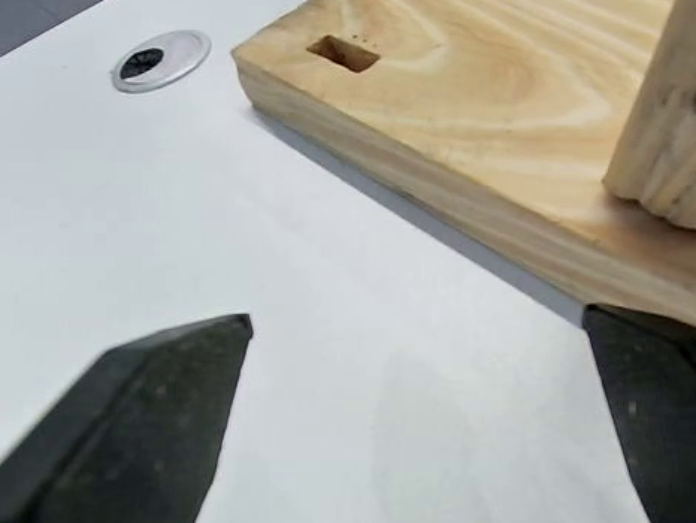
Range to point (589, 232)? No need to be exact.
134 millimeters
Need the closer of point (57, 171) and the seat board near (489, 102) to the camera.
the seat board near (489, 102)
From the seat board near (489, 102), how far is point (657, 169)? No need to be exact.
76 millimeters
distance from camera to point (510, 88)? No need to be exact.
181 millimeters
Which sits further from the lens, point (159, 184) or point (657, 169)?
point (159, 184)
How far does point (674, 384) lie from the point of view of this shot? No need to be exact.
63 millimeters
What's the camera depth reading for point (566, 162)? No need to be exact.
152 millimeters
